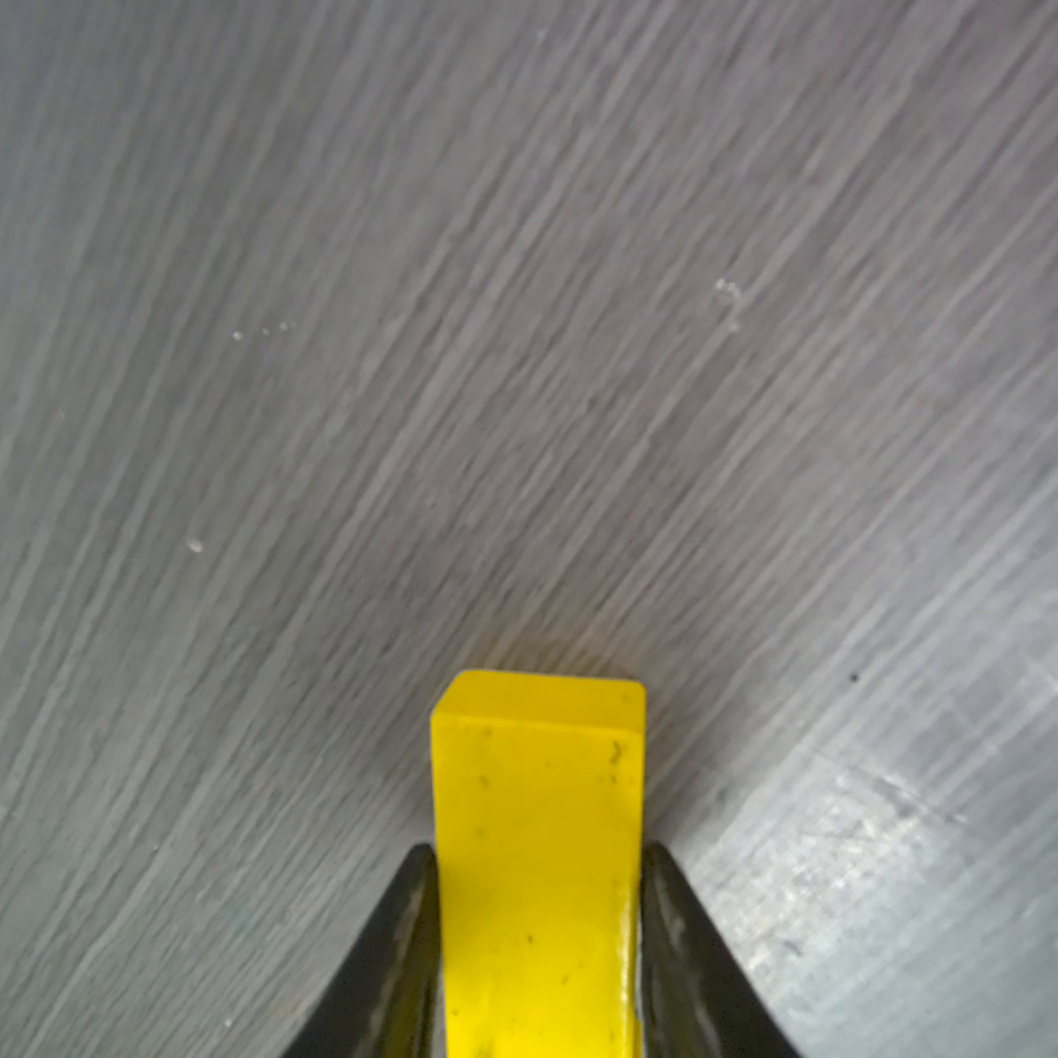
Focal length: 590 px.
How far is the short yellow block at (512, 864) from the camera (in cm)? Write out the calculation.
Actual size ≈ 2.9 cm
Edges: (438, 864), (639, 864)
Size in pixels = 639 − 438 = 201 px
Depth = focal length × actual size / size in pixels = 590 × 2.9 / 201 = 8.5 cm
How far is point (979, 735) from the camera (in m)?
0.087
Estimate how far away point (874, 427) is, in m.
0.081
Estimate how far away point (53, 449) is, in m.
0.106
